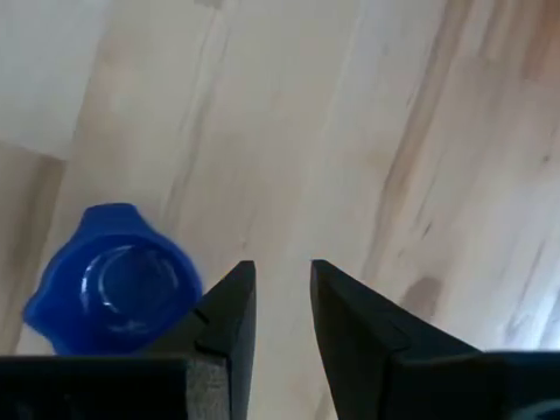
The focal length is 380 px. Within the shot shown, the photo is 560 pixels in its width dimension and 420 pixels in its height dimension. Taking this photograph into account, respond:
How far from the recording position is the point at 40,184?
130 millimetres

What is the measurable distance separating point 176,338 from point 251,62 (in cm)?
11.1

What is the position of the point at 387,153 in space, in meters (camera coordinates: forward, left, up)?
(0.157, -0.043, 0.023)

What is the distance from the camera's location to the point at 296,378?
6.35 inches

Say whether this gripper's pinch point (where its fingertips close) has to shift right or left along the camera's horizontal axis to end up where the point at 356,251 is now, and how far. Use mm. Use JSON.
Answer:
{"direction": "right", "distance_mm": 29}

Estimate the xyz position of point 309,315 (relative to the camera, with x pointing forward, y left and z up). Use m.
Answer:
(0.158, -0.012, -0.044)

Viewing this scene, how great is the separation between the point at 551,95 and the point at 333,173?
0.101 meters

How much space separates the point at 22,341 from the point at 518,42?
0.231 m

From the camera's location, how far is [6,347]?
0.134m

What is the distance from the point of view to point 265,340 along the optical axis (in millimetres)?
156

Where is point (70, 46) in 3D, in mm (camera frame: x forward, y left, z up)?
(127, 74, 58)

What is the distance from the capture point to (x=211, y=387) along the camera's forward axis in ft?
0.140

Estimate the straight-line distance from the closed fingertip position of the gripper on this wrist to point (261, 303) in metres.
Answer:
0.049

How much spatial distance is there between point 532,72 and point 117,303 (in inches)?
7.52

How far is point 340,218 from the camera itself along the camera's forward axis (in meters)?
0.156

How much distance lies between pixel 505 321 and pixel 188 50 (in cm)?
18.0

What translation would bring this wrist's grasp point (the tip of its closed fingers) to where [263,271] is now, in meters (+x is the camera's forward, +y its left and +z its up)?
(0.042, 0.009, -0.006)

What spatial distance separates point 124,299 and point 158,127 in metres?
0.064

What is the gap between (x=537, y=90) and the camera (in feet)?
0.548

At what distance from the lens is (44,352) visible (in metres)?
0.137

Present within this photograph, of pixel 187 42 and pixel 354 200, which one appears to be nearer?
pixel 187 42

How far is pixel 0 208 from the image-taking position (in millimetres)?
128

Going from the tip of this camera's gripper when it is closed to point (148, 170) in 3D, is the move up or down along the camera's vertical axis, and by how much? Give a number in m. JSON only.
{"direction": "up", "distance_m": 0.033}

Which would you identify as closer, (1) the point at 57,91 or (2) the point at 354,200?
(1) the point at 57,91
